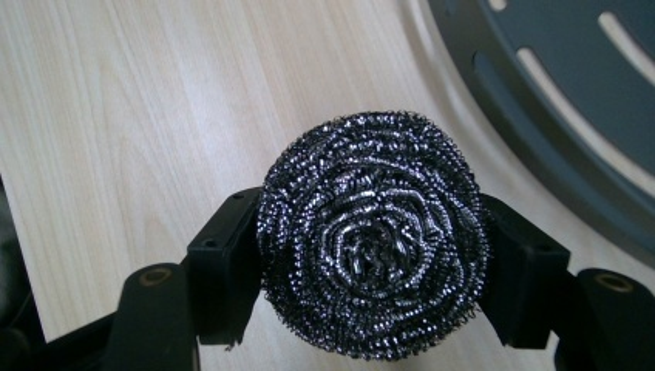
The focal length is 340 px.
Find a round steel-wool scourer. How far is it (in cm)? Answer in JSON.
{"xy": [371, 238], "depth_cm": 6.2}
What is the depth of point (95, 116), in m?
0.172
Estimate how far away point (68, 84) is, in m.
0.174
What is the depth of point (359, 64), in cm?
16.3
